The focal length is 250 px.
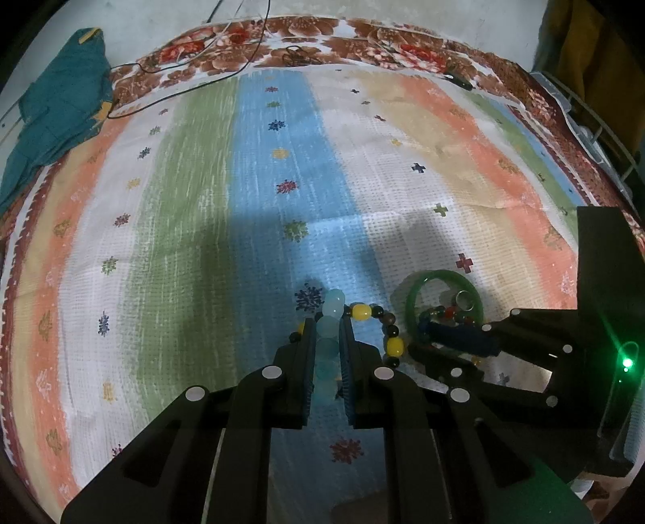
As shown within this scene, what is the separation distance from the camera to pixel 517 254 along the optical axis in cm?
21.3

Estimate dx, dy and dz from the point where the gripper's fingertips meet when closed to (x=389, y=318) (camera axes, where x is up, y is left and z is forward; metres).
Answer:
(-0.003, -0.046, 0.045)

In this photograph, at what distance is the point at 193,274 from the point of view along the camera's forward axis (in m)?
0.181

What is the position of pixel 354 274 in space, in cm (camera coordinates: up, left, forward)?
(-0.6, -2.2, 19.2)

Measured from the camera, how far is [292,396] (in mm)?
71

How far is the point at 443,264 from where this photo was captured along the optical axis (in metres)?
0.201

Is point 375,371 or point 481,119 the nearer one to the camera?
point 375,371

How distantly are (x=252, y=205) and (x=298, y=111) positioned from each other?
17.8 cm

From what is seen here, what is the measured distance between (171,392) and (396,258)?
0.675 feet

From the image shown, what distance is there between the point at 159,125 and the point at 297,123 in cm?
22.5

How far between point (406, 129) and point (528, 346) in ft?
0.995

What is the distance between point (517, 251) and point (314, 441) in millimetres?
269

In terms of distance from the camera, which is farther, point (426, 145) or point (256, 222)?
point (426, 145)

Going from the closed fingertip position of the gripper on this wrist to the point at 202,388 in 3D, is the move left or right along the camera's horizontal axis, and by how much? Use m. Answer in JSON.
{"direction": "left", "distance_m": 0.040}

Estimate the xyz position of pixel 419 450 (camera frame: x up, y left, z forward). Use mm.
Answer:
(-45, -22, 45)

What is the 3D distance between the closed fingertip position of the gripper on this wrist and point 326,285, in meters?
0.060

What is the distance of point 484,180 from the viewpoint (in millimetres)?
261

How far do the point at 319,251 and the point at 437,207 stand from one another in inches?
5.09

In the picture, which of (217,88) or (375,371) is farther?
(217,88)

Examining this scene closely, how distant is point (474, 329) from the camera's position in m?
0.140

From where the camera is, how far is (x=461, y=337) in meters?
0.142

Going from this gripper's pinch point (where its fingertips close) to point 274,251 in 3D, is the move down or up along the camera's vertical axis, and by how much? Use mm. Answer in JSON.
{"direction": "up", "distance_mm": 47}

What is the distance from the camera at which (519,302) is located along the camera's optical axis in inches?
7.45

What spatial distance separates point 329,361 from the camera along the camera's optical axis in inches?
4.61

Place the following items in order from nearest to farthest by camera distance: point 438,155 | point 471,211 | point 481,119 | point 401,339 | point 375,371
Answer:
1. point 375,371
2. point 401,339
3. point 471,211
4. point 438,155
5. point 481,119

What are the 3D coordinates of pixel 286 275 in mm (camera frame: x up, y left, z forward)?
(-7, 31, 189)

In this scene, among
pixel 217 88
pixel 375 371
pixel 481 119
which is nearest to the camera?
pixel 375 371
